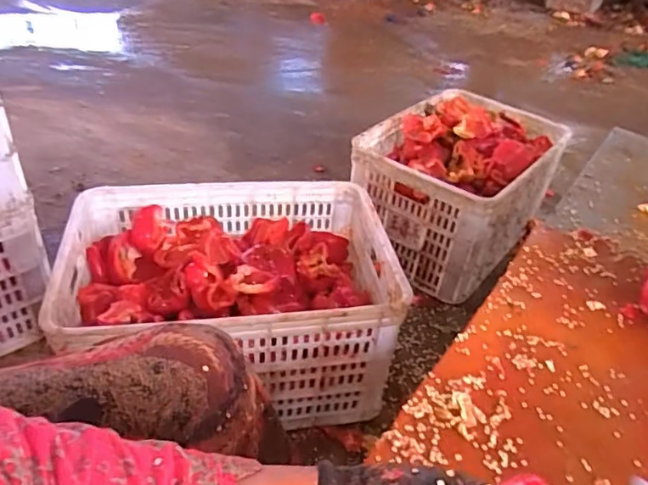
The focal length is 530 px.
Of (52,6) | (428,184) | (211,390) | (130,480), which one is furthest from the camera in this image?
(52,6)

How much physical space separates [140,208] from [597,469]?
2.635 ft

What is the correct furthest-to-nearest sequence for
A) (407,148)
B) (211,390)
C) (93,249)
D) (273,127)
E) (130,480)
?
(273,127) → (407,148) → (93,249) → (211,390) → (130,480)

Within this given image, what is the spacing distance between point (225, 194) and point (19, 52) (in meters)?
1.608

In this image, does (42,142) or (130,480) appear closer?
(130,480)

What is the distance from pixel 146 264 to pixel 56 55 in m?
1.605

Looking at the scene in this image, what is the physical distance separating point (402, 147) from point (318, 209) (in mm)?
367

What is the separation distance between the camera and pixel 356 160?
1.205m

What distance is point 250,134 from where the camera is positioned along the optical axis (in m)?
1.748

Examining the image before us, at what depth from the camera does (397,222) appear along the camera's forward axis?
1195 mm

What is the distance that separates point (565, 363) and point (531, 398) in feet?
0.237

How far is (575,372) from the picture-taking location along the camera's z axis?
1.901ft

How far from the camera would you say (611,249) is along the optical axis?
78.9cm

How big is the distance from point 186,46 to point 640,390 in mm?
2240

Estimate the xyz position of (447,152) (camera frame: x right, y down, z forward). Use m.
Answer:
(0.284, -0.209, 1.228)

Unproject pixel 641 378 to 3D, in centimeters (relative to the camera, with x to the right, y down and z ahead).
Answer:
(34.8, 14.9, 58.2)

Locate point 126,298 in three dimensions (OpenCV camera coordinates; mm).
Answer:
(-305, 86, 820)

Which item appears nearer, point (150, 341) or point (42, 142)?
point (150, 341)

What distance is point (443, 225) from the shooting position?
1.125 meters

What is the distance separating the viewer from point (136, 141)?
64.89 inches

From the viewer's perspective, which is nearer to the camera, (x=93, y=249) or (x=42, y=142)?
(x=93, y=249)

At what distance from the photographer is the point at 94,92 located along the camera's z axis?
1941 millimetres

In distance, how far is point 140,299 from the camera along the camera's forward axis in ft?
2.740
